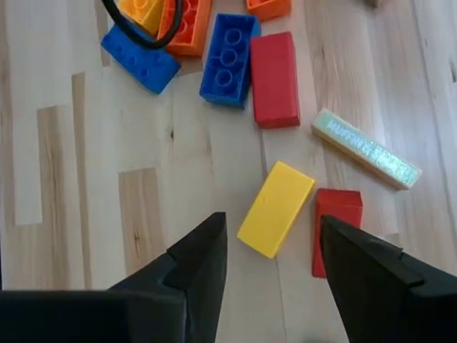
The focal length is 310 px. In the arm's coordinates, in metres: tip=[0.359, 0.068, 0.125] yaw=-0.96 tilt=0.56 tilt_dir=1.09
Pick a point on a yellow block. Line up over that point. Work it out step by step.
Yellow block: pixel (276, 209)
Spot straight below the gripper: (306, 219)
Offset right in the image ~ -0.017 m
Offset up in the image ~ 0.007 m
Image right, in the arm's axes = (cos(yaw), sin(yaw)) = (cos(-0.96), sin(-0.96)) = (0.574, -0.819)
Image up, in the arm's axes = (-sin(yaw), cos(yaw)) = (0.819, 0.574)
Move = offset right * image right + offset up * image up = -0.017 * (0.574, -0.819) + 0.007 * (0.819, 0.574) = (-0.004, 0.018) m
Target = tip + move = (0.359, 0.068) + (-0.004, 0.018) = (0.355, 0.086) m
Distance to move = sqrt((-0.004)**2 + 0.018**2) = 0.018 m
Already lined up (within 0.02 m)? 0.018 < 0.02, so yes
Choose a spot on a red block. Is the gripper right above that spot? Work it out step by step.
Red block: pixel (339, 203)
Spot straight below the gripper: (306, 219)
Offset right in the image ~ 0.022 m
Offset up in the image ~ 0.011 m
Image right, in the arm's axes = (cos(yaw), sin(yaw)) = (cos(-0.96), sin(-0.96)) = (0.574, -0.819)
Image up, in the arm's axes = (-sin(yaw), cos(yaw)) = (0.819, 0.574)
Move = offset right * image right + offset up * image up = 0.022 * (0.574, -0.819) + 0.011 * (0.819, 0.574) = (0.022, -0.012) m
Target = tip + move = (0.359, 0.068) + (0.022, -0.012) = (0.381, 0.056) m
Distance to move = sqrt(0.022**2 + (-0.012)**2) = 0.025 m
Lined up (within 0.02 m)? 0.025 >= 0.02, so no
